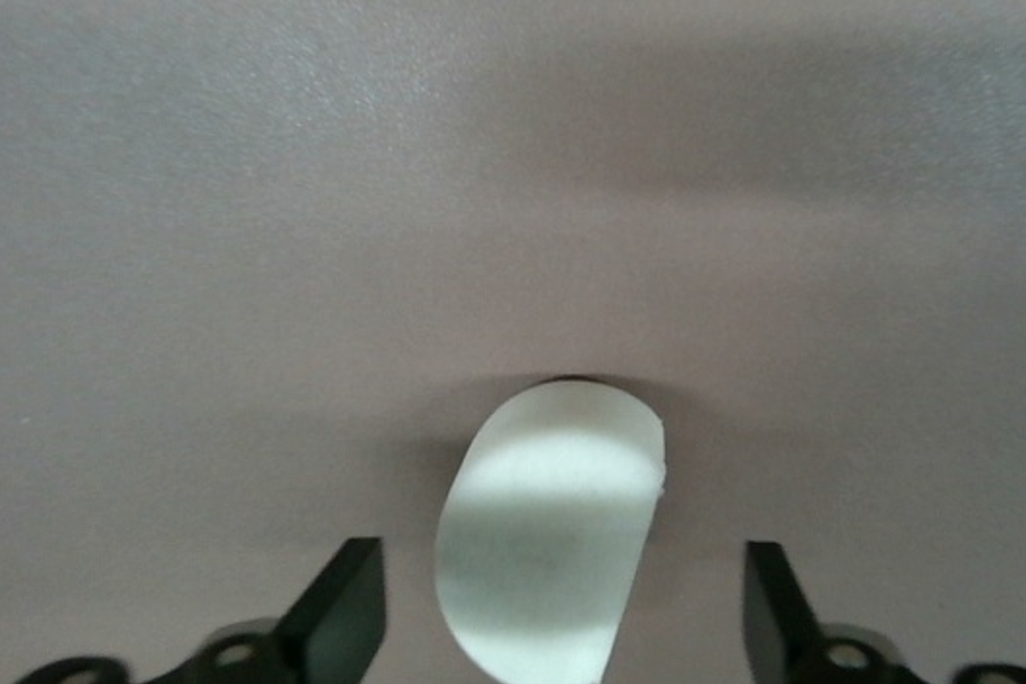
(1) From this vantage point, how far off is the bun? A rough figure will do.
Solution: 15 cm
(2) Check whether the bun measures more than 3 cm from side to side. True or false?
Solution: true
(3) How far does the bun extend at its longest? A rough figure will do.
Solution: 6 cm
